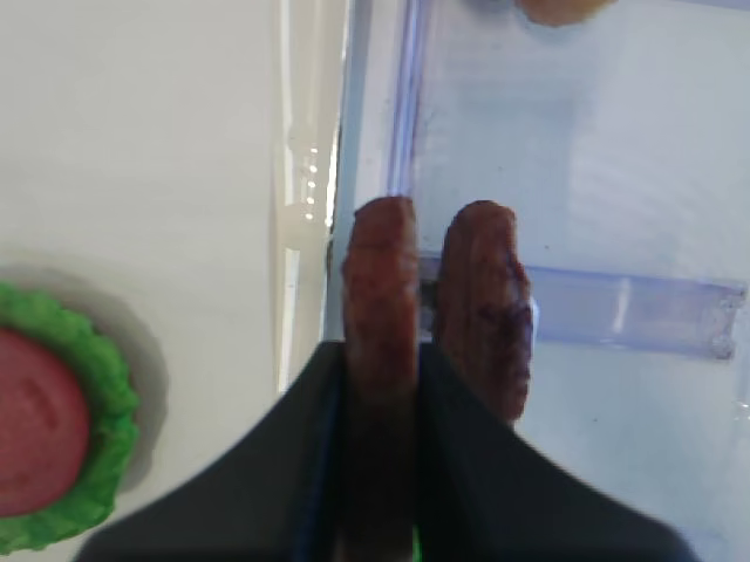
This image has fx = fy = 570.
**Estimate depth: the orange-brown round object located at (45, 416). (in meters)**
0.222

